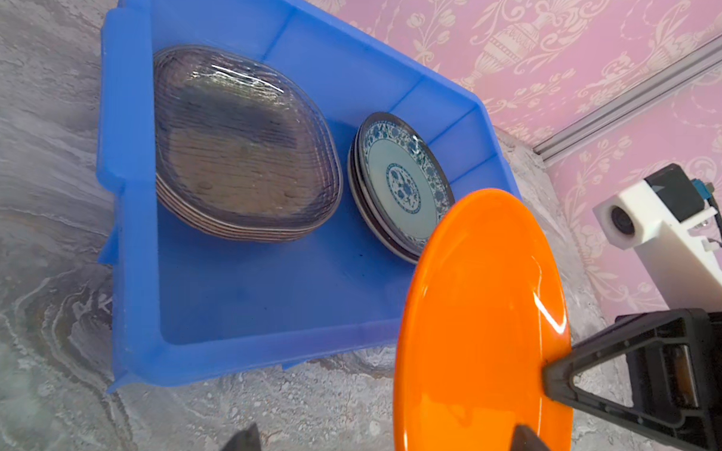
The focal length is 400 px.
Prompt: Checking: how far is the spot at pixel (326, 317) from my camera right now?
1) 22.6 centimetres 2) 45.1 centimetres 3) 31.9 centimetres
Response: 3)

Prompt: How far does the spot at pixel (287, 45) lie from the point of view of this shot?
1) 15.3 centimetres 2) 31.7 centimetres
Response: 2)

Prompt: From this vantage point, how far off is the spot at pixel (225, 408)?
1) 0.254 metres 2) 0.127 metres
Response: 1)

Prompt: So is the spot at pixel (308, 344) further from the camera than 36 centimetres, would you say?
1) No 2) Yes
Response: 1)

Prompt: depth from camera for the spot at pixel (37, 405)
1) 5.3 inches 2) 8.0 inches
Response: 2)

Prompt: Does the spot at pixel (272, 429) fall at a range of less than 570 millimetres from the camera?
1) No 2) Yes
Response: 2)

